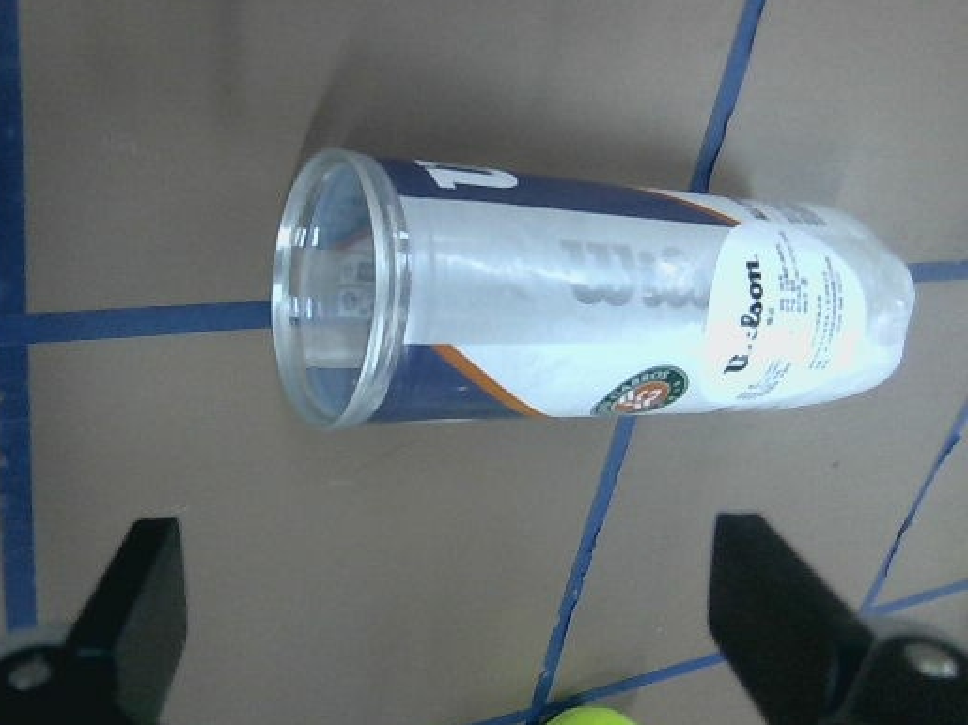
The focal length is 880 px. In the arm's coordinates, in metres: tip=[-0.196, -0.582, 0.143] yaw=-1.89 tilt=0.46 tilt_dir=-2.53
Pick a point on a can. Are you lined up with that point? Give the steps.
Can: at (593, 316)
Spot straight below the gripper: (264, 261)
Gap right in the picture ~ 0.074 m
Gap up in the picture ~ -0.001 m
Picture right, in the arm's axes = (cos(yaw), sin(yaw)) = (cos(-1.89), sin(-1.89)) = (-0.314, -0.949)
Picture up, in the arm's axes = (-sin(yaw), cos(yaw)) = (0.949, -0.314)
Move = gap right * picture right + gap up * picture up = 0.074 * (-0.314, -0.949) + (-0.001) * (0.949, -0.314) = (-0.024, -0.070) m
New position = tip + move = (-0.196, -0.582) + (-0.024, -0.070) = (-0.220, -0.652) m
Distance to move = sqrt((-0.024)**2 + (-0.070)**2) = 0.074 m
Lined up (within 0.02 m)? 0.074 >= 0.02, so no
